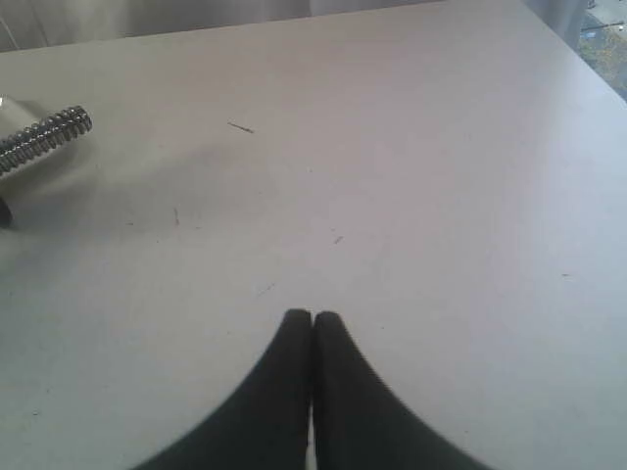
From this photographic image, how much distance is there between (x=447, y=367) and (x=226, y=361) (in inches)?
4.65

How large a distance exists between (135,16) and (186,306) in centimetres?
53.9

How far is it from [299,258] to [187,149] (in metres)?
0.182

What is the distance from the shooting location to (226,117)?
0.472 metres

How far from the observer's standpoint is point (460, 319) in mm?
268

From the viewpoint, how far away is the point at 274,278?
1.016 feet

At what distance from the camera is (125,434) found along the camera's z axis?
0.245 m

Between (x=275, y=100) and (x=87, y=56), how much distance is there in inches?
12.18

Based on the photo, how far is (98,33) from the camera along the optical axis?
0.704 metres

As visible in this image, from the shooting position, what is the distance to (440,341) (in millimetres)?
260

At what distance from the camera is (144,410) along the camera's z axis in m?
0.253

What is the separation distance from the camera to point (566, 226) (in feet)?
1.018

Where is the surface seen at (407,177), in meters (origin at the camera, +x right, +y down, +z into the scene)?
(0.073, -0.027, 0.369)

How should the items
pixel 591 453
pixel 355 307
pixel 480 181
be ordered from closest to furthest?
pixel 591 453 < pixel 355 307 < pixel 480 181

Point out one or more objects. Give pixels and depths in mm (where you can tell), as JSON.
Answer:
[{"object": "short dark scratch", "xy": [240, 127], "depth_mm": 457}, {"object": "white table", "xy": [441, 196], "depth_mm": 348}, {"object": "dumbbell bar", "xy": [43, 136]}]

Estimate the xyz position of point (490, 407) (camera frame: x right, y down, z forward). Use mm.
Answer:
(84, 93, 231)

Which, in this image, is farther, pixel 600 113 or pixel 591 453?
pixel 600 113

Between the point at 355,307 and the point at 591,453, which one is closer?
the point at 591,453
